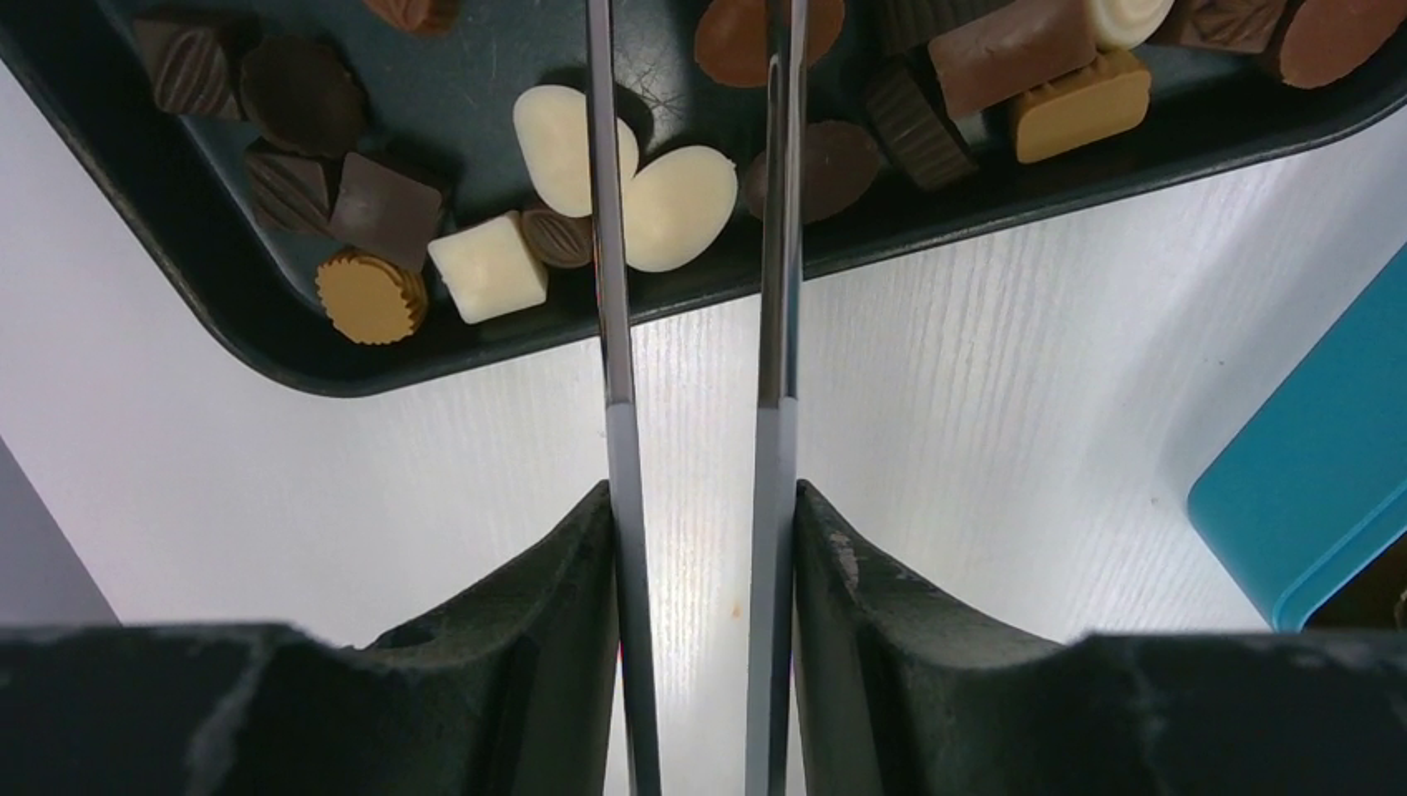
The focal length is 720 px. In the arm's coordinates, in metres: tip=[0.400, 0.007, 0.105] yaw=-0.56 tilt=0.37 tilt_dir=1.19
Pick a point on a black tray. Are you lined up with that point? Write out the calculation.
Black tray: at (1228, 120)
Going straight down, the gripper lands at: (727, 313)
Error right in the image ≈ 0.127 m
Error up in the image ≈ 0.062 m
Image right, in the arm's axes = (cos(yaw), sin(yaw)) = (cos(-0.56), sin(-0.56)) = (0.847, -0.531)
Image up, in the arm's axes = (-sin(yaw), cos(yaw)) = (0.531, 0.847)
Move = error right * image right + error up * image up = 0.127 * (0.847, -0.531) + 0.062 * (0.531, 0.847) = (0.140, -0.015) m
Target = tip + move = (0.400, 0.007) + (0.140, -0.015) = (0.540, -0.008) m
Length of the move = sqrt(0.140^2 + (-0.015)^2) = 0.141 m
Lined up (within 0.02 m)? 0.141 >= 0.02, so no
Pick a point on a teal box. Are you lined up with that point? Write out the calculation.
Teal box: at (1296, 501)
Going straight down, the gripper lands at: (727, 313)
Error right in the image ≈ 0.176 m
Error up in the image ≈ -0.045 m
Image right, in the arm's axes = (cos(yaw), sin(yaw)) = (cos(-0.56), sin(-0.56)) = (0.847, -0.531)
Image up, in the arm's axes = (-sin(yaw), cos(yaw)) = (0.531, 0.847)
Move = error right * image right + error up * image up = 0.176 * (0.847, -0.531) + (-0.045) * (0.531, 0.847) = (0.125, -0.132) m
Target = tip + move = (0.400, 0.007) + (0.125, -0.132) = (0.525, -0.125) m
Length of the move = sqrt(0.125^2 + (-0.132)^2) = 0.182 m
Lined up (within 0.02 m)? 0.182 >= 0.02, so no
